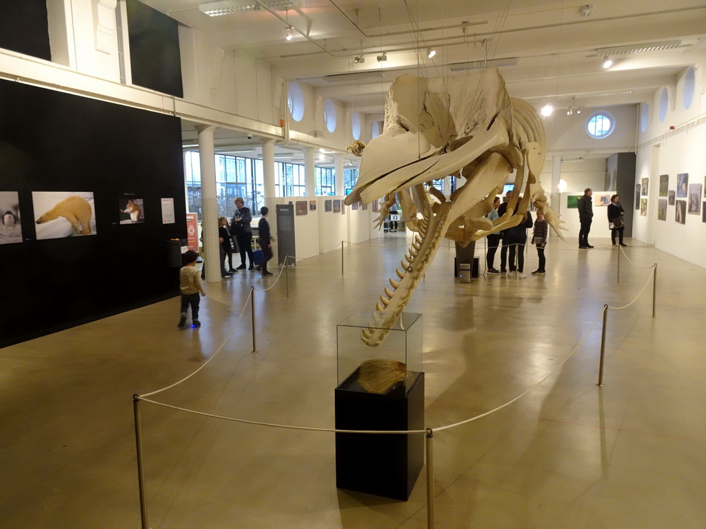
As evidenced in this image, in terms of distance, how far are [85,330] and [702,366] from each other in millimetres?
8399

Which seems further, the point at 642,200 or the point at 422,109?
the point at 642,200

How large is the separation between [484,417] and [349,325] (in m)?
1.92

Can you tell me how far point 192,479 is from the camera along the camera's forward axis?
3.57 meters

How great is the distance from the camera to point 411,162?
3.80 meters

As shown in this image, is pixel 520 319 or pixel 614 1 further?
pixel 614 1

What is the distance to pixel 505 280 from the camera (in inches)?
445

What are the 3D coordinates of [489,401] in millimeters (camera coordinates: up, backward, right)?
(-1339, -4777, 1326)

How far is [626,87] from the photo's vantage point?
16203 mm

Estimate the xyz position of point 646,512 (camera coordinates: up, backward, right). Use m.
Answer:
(-1.56, -3.09, 1.85)

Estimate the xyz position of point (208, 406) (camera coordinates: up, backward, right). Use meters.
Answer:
(-1.39, -4.78, -1.41)

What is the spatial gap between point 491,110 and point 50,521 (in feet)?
15.8

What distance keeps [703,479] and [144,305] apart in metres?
8.73

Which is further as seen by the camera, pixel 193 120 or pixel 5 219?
pixel 193 120

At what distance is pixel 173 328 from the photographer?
761cm

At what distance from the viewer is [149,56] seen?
9.34 meters

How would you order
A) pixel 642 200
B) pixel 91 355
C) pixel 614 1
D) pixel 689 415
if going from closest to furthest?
pixel 689 415, pixel 91 355, pixel 614 1, pixel 642 200

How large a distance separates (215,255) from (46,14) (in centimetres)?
565

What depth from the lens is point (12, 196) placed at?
6.75 meters

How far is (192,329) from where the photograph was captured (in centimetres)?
754

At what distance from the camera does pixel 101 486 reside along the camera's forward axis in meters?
3.51

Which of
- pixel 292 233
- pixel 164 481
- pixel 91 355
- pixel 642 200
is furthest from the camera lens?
pixel 642 200

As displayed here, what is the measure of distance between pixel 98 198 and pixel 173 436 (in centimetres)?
550
